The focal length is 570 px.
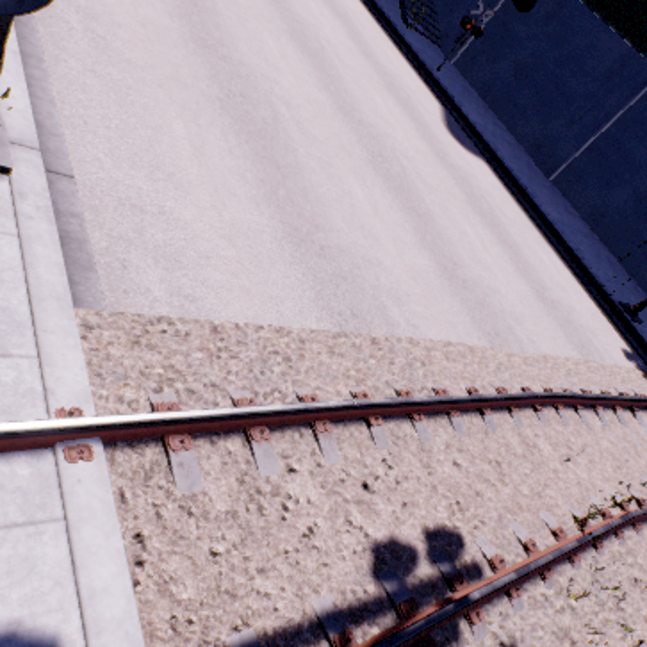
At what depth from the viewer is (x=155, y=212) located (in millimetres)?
6597

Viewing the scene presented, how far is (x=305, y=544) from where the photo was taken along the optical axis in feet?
15.3

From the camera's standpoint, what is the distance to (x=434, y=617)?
185 inches

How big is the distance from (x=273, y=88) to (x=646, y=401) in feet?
33.2

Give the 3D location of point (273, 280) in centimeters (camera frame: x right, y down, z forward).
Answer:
(-63, -53, 716)

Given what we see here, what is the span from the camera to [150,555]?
3822mm

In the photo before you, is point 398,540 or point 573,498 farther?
point 573,498

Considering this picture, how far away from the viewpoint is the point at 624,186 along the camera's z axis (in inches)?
810

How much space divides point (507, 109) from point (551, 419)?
18.8m

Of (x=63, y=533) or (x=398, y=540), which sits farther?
(x=398, y=540)

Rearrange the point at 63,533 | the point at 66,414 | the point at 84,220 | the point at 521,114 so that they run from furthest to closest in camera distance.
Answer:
the point at 521,114, the point at 84,220, the point at 66,414, the point at 63,533

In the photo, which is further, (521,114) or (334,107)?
(521,114)

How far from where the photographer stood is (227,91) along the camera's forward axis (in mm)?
9966

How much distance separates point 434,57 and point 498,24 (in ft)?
11.1

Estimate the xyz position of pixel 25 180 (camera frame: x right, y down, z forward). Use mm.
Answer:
(-2730, -1301, 5242)

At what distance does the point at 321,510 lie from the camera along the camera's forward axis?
501 cm

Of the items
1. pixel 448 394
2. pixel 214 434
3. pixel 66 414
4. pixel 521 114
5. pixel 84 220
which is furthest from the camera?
pixel 521 114

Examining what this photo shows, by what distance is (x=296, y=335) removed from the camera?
6.59m

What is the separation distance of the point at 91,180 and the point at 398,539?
4.94 meters

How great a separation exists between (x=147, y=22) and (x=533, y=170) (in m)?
16.4

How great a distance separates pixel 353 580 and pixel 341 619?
0.41 metres

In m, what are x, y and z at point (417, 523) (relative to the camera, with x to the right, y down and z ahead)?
(0.95, 2.01, 5.69)

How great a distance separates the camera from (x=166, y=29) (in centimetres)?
1009
